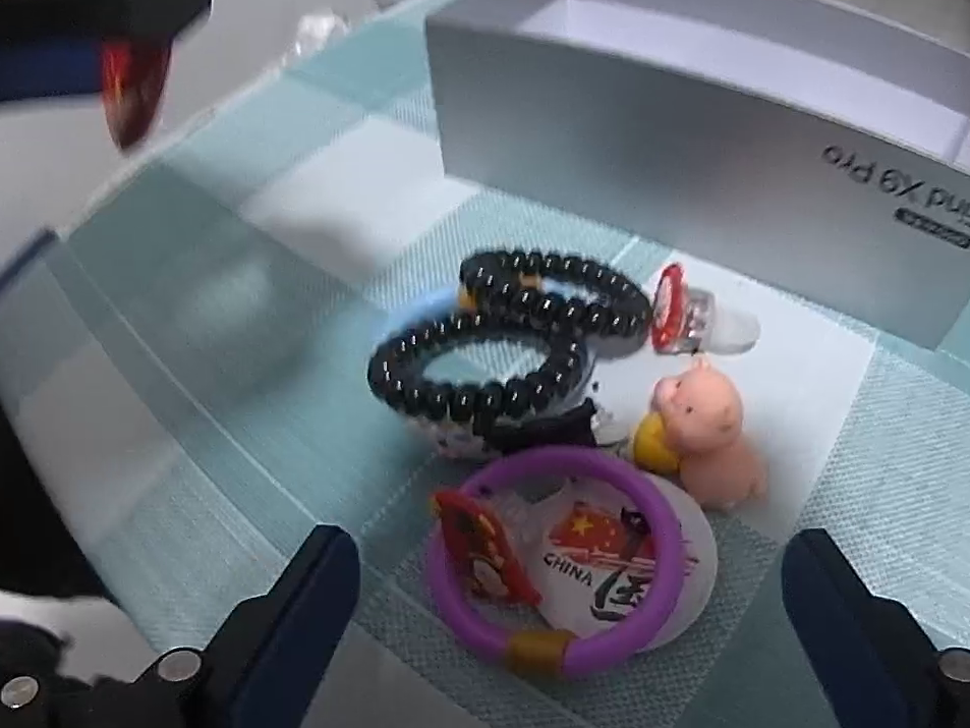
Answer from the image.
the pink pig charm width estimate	1.8 cm
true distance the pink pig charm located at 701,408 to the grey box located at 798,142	7.6 cm
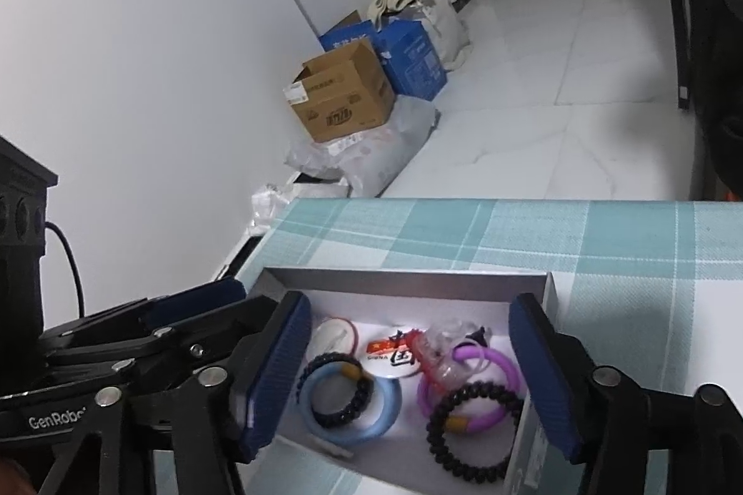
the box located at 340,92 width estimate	29.0 cm
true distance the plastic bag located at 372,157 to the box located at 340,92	21.1 cm
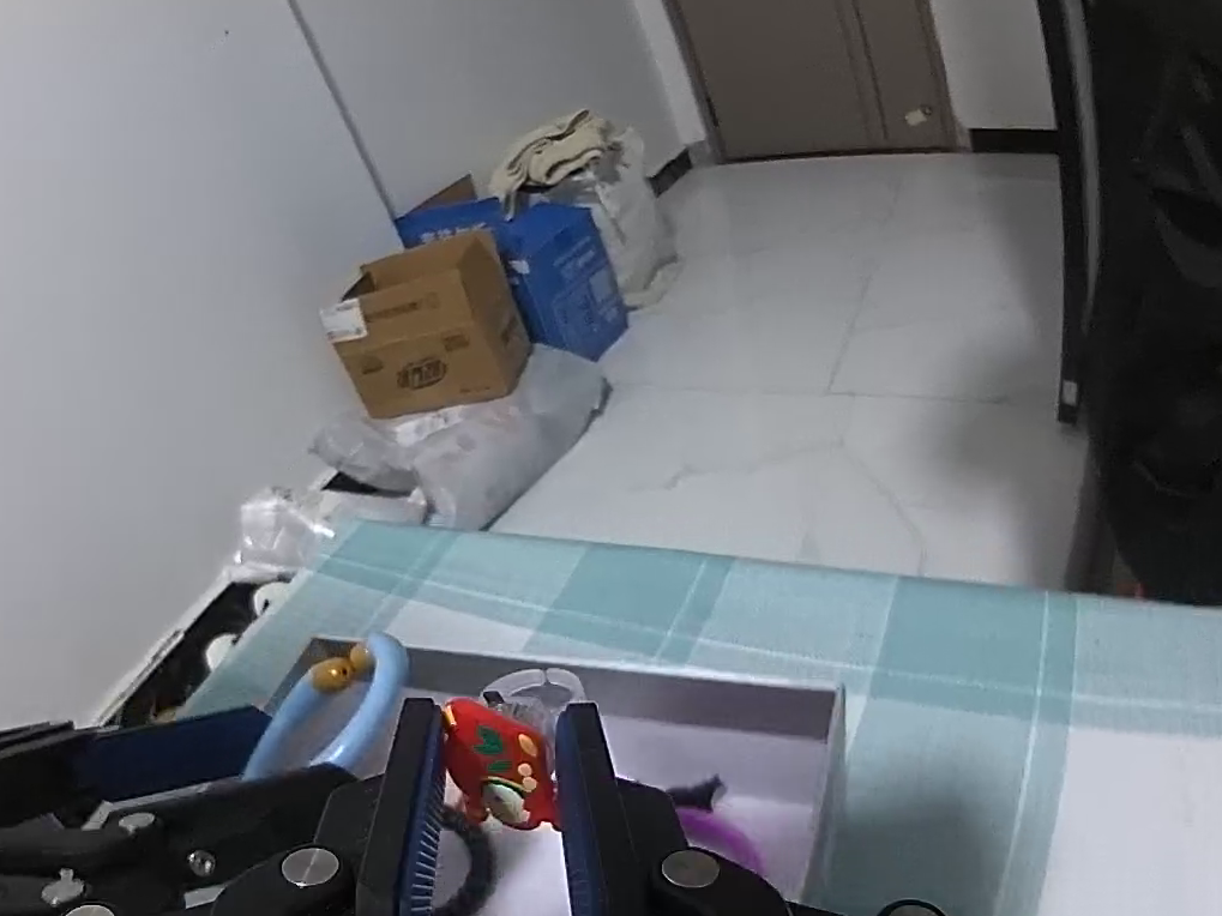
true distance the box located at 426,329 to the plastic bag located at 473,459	21.5 cm
